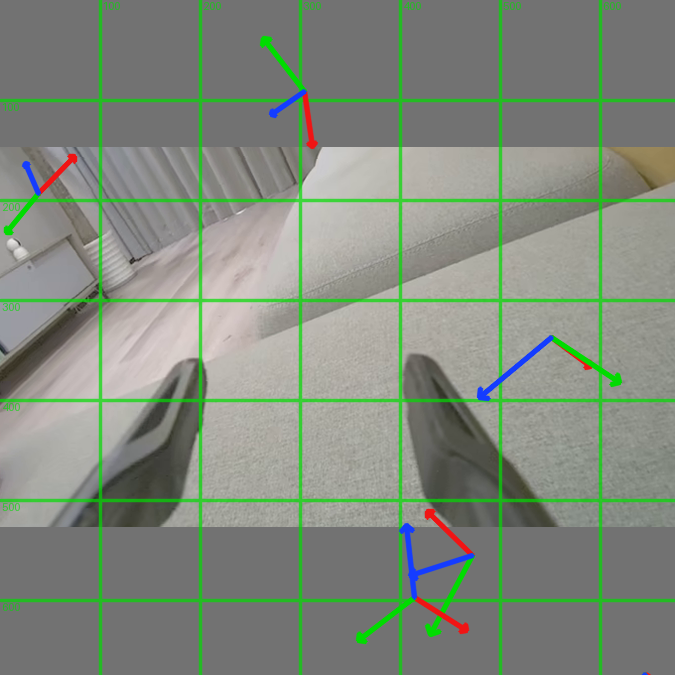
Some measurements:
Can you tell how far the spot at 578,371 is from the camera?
0.26 m from the camera.
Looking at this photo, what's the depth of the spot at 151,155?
The spot at 151,155 sits about 3.78 m away.
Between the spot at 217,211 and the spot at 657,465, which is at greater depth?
I think the spot at 217,211.
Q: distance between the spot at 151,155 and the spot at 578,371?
It's about 4.14 m.
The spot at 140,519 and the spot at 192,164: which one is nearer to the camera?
The spot at 140,519, I think.
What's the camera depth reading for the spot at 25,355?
The spot at 25,355 sits about 2.84 m away.
